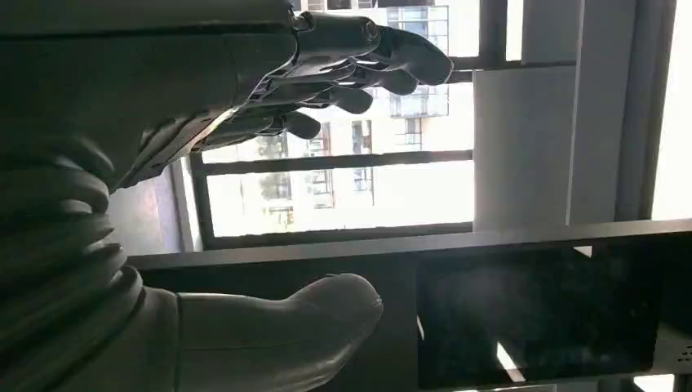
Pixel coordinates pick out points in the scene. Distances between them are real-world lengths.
1. Between pixel (581, 274) and pixel (367, 249), how far is it? No need to be exact.
about 20 centimetres
2. Need depth of pixel (688, 247) from the camera. No need to be exact.
about 32 centimetres
3. Estimate depth: pixel (627, 242). No need to be exact.
about 31 centimetres
4. Compute the depth of pixel (414, 265) in camera coordinates. No need to be exact.
about 30 centimetres
5. Not the pixel distance, the real one: how far is pixel (643, 300) from pixel (414, 265)? No need to be exact.
about 23 centimetres
6. what is distance between pixel (688, 247) and pixel (627, 242)
No need to be exact.
about 6 centimetres
7. Would you say pixel (457, 269) sits under 70 centimetres away from the camera?
yes
